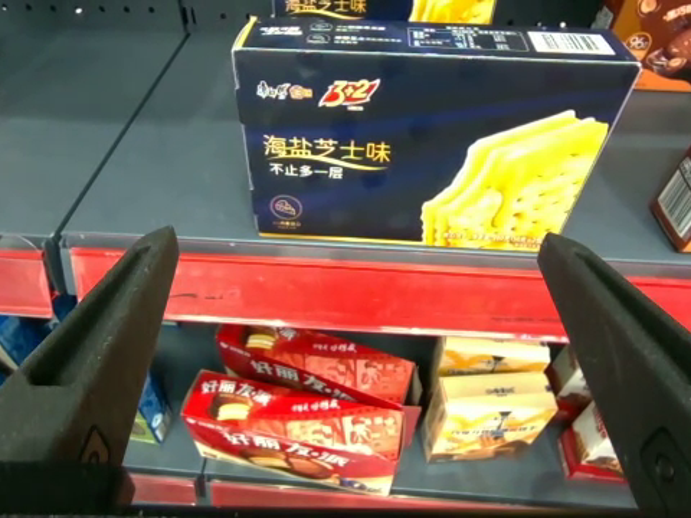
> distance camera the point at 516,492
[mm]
I'd estimate 541 mm.
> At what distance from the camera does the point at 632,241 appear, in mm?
The depth is 253 mm.
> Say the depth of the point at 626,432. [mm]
Its depth is about 88 mm.
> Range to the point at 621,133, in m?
Maybe 0.321 m.
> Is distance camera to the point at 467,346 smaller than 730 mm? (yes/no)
yes
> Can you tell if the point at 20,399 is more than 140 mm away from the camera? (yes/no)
no
